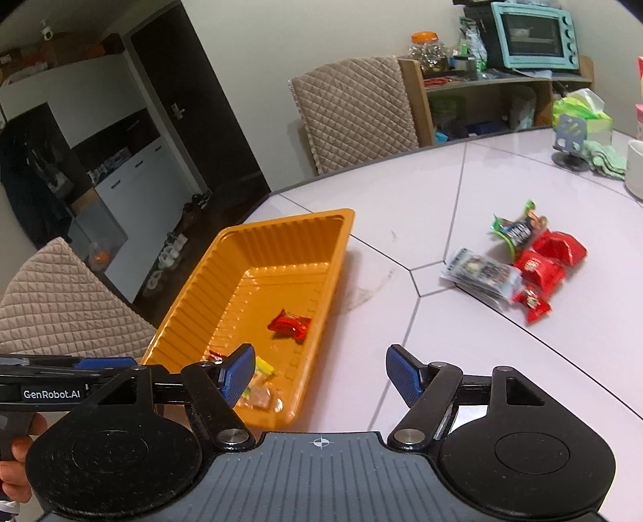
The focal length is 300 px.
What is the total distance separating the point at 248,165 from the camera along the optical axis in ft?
9.44

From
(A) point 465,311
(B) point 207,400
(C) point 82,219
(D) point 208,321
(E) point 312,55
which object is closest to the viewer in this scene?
(B) point 207,400

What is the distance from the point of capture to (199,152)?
282.2 centimetres

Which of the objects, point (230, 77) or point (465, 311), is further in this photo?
point (230, 77)

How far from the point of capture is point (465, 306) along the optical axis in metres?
0.29

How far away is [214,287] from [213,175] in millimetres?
3010

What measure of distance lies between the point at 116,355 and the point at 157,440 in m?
0.96

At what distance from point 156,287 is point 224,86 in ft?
4.96

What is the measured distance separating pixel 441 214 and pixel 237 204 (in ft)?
8.15

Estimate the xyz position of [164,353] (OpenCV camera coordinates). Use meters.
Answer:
(-0.189, 0.091, 0.319)

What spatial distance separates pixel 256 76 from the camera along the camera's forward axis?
1.11 metres

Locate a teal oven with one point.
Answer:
(530,33)

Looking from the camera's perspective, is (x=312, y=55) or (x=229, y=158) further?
(x=229, y=158)

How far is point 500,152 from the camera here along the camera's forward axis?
494 millimetres

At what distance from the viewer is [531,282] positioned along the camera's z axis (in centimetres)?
26.7

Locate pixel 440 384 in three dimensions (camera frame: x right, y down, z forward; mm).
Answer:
(35, 31, 79)

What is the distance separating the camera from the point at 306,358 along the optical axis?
0.773ft

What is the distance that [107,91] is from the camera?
174.6 cm

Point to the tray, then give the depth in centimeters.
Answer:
[289,220], 40.1 centimeters
